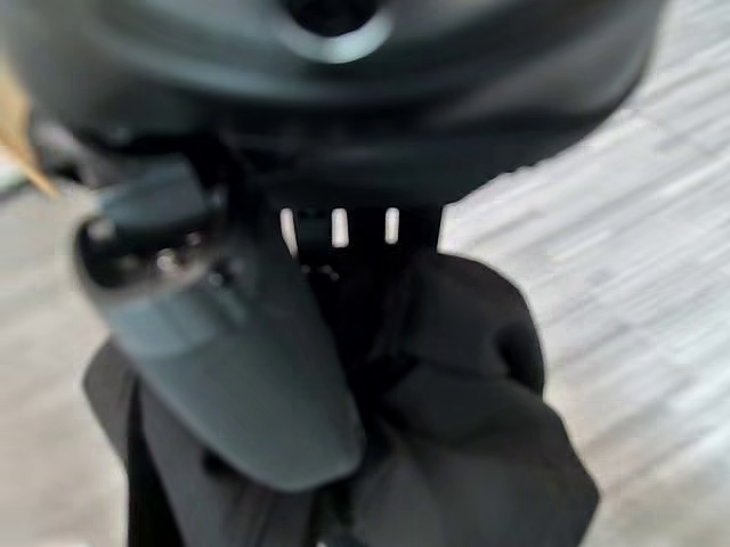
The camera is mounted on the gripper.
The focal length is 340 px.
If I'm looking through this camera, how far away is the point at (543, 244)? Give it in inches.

30.3 inches

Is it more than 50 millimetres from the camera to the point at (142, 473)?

yes

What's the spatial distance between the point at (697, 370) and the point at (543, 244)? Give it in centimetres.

35.0 centimetres

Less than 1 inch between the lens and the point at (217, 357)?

no

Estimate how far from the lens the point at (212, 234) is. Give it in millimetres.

58 millimetres

